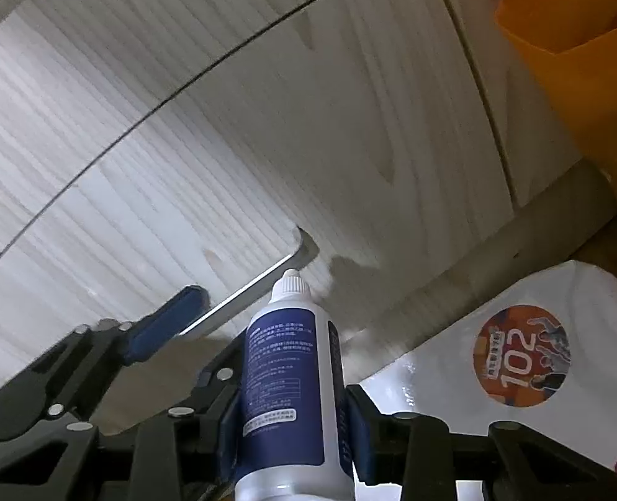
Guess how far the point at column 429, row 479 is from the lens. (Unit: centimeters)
~6.7 centimeters
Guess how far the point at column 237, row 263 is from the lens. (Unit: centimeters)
~25.8 centimeters
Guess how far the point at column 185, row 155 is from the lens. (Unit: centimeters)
~20.8 centimeters
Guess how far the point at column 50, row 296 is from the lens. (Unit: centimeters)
~21.7 centimeters
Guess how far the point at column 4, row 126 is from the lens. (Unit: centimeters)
~16.1 centimeters
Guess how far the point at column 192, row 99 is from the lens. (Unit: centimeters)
~19.3 centimeters
